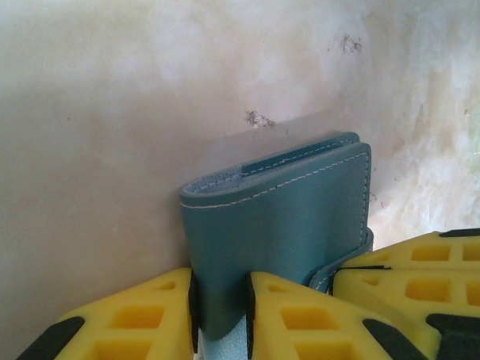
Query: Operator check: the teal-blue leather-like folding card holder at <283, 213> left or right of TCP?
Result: right
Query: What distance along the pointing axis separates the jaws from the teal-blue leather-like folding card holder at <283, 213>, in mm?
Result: 7
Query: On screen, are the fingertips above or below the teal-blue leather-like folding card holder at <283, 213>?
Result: below
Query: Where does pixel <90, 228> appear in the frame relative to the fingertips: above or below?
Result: above
